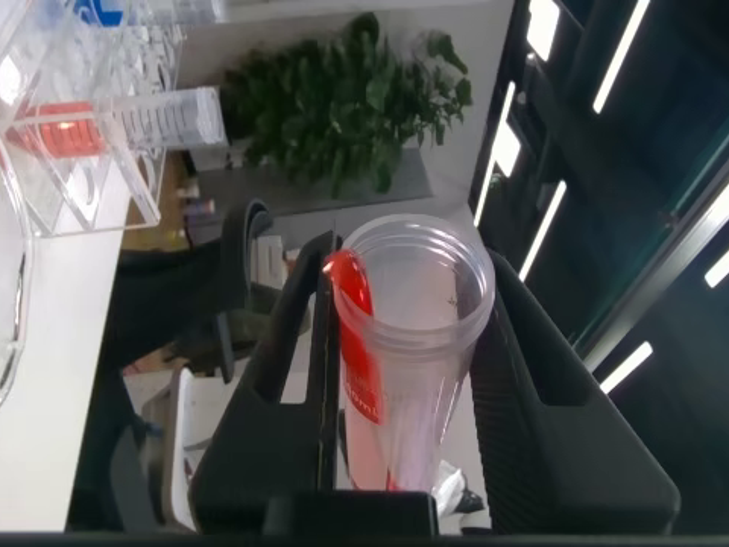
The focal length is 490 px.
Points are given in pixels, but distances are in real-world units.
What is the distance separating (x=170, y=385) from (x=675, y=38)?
3.140m

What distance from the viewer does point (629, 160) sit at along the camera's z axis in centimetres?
320.9

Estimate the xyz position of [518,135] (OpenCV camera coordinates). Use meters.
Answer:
(1.206, -1.074, 3.864)

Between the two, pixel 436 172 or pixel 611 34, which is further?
pixel 436 172

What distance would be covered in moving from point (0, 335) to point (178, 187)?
318.8 cm

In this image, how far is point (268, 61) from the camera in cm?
273.0

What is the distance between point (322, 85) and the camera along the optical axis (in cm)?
264.6

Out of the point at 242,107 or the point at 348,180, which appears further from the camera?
the point at 348,180

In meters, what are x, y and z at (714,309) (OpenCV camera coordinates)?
(2.077, 0.212, 2.904)

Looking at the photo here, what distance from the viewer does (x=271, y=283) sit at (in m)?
3.182

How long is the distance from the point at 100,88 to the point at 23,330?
14.2 centimetres

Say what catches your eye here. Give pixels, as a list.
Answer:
- tube (403,350)

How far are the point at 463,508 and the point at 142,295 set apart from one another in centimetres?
159.8

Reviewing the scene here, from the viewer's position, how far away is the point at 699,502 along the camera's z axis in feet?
10.980

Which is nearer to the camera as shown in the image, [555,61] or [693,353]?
[693,353]

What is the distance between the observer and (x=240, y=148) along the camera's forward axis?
3.226m

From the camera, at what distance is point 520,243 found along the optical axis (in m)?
4.236

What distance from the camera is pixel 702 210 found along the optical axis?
257.2 centimetres
